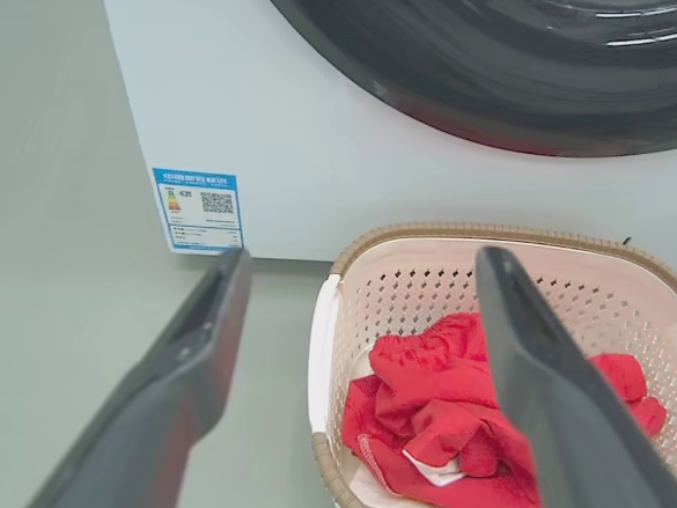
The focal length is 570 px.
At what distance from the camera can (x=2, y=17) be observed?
0.856 m

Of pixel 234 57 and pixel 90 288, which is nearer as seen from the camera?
pixel 234 57

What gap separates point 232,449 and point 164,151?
0.849 feet

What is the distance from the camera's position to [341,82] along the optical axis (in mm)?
401

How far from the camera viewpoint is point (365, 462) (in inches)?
16.50

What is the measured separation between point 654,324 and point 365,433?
253 mm

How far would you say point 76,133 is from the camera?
712 mm

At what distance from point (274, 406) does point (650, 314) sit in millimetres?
332

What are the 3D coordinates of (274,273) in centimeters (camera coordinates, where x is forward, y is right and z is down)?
(60.3, -6.6, 2.1)

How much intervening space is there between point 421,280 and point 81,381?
1.037 ft

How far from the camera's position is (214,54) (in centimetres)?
39.5

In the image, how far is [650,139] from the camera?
0.394m

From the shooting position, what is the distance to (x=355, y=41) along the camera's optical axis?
1.137ft

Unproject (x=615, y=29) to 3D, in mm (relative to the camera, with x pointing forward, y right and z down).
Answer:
(352, 180, -146)

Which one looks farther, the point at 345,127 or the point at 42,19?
the point at 42,19

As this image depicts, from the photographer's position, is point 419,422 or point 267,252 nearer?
point 419,422

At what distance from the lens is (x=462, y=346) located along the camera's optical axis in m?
0.458

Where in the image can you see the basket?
(523, 236)
